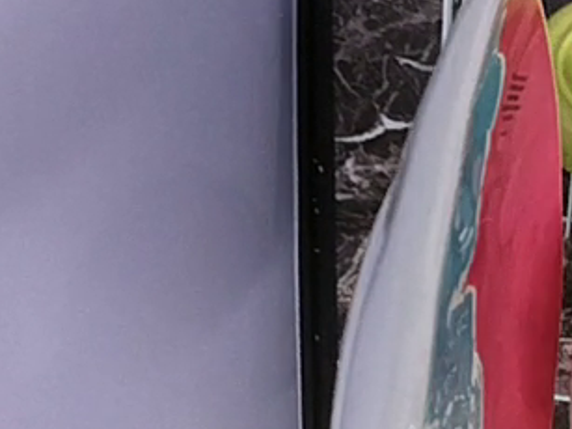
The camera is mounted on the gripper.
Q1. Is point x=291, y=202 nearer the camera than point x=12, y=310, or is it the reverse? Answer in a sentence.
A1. It's point x=12, y=310.

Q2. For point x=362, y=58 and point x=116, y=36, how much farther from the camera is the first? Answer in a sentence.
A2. My estimate is 0.112 m.

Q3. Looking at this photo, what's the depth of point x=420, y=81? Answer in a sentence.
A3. I'd estimate 0.428 m.

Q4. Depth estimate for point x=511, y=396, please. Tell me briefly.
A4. Approximately 0.196 m.

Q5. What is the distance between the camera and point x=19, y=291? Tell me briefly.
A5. Roughly 0.277 m.

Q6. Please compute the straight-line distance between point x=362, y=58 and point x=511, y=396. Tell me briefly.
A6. Straight line: 0.307 m.

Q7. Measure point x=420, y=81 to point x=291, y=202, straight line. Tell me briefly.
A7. 0.150 m

